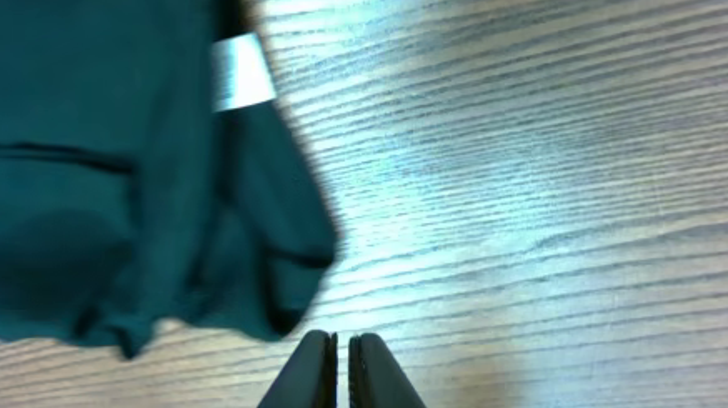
Query: Is the small white label's width under 3.1 cm?
(A) Yes
(B) No
Result: A
Query: Which is farther from the spot the photo was taken from, the cloth or the small white label?
(A) the small white label
(B) the cloth
Result: B
